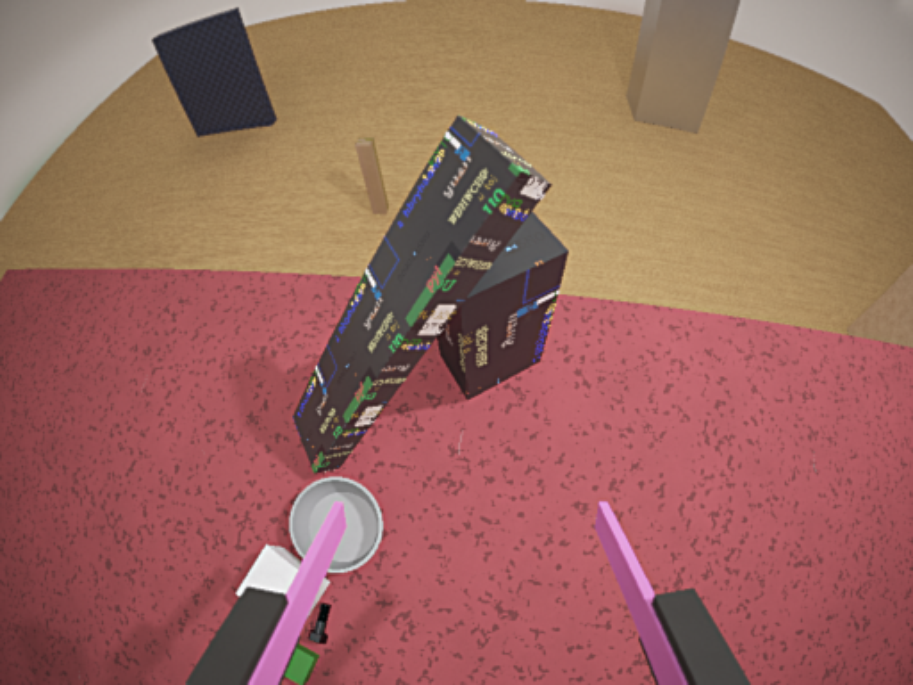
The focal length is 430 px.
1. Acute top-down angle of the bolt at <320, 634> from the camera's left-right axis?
About 77 deg.
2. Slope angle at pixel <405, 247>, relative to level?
About 51 deg.
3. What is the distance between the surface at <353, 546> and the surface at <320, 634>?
About 7 centimeters.
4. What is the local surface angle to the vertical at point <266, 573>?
About 90 deg.
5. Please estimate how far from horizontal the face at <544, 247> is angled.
About 0 deg.
